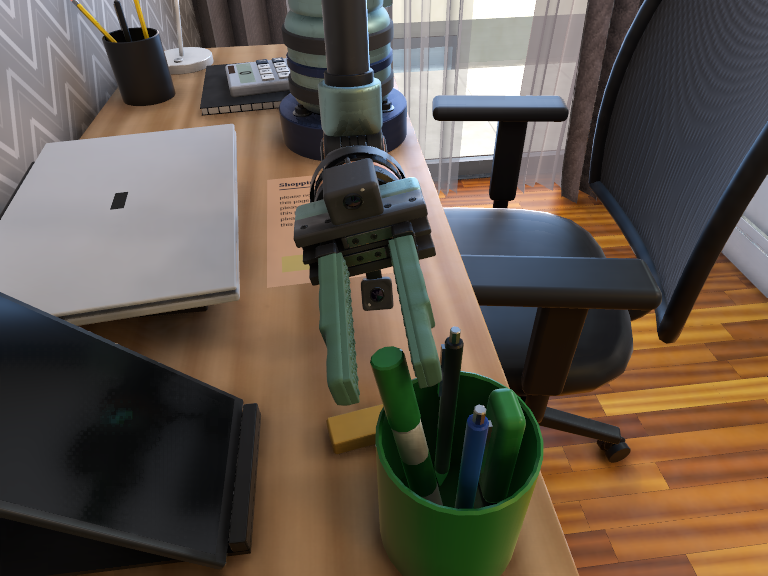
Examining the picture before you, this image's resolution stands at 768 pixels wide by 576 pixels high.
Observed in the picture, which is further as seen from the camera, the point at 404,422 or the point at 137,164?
the point at 137,164

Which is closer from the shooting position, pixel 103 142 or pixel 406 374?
pixel 406 374

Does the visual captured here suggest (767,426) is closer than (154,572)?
No

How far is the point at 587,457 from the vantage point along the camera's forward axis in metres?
1.192

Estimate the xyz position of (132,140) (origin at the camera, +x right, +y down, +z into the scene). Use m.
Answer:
(-0.286, -0.168, 0.601)

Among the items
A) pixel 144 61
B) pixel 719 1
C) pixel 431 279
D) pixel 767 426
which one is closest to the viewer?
pixel 431 279

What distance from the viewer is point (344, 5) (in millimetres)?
354

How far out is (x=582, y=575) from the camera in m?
1.004

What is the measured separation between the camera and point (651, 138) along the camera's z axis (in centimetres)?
84.9

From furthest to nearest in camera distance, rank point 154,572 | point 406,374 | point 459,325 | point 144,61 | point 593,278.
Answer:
point 144,61
point 593,278
point 459,325
point 154,572
point 406,374

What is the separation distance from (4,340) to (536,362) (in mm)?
569

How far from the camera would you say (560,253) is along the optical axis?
3.153 ft

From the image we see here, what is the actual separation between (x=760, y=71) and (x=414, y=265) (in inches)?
23.09

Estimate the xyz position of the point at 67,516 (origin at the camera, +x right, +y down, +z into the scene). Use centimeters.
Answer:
(-15.5, 11.2, 25.9)

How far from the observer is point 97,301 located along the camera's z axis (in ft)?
1.288

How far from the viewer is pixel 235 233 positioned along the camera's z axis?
0.459m

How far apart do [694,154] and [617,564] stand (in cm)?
77.3

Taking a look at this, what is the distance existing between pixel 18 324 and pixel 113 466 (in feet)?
0.321

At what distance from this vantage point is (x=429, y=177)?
0.657m

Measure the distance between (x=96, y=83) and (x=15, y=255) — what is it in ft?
1.852

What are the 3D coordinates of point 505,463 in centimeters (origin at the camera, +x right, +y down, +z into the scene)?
(6.1, 8.9, 26.8)

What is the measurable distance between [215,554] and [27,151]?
596 mm

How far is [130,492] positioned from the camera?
28.8 centimetres
